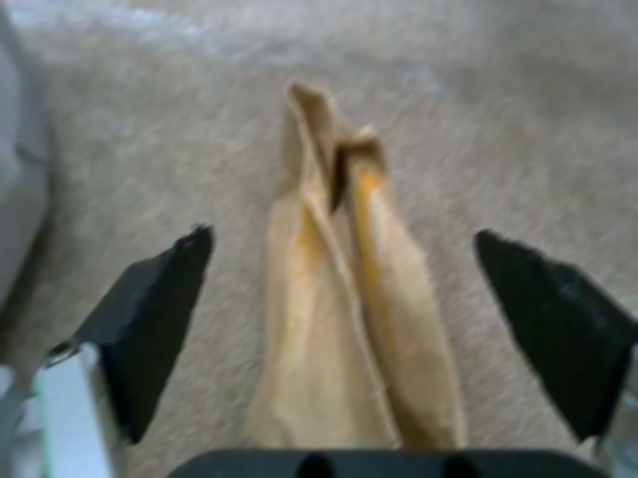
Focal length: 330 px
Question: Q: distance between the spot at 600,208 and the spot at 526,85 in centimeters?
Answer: Approximately 12.6 centimetres

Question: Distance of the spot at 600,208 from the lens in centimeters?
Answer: Approximately 26.2 centimetres

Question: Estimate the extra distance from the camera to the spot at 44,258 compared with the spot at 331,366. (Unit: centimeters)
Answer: Approximately 5.9 centimetres

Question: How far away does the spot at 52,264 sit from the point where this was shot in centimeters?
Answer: Approximately 20.7 centimetres

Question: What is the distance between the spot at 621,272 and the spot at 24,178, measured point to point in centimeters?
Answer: Approximately 39.4 centimetres

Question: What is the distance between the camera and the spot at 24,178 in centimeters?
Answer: Approximately 19.0 centimetres

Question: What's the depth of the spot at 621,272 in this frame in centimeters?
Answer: Approximately 23.4 centimetres

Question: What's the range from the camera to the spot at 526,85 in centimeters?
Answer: Approximately 33.6 centimetres

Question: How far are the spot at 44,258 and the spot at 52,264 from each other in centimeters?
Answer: Approximately 0.7 centimetres

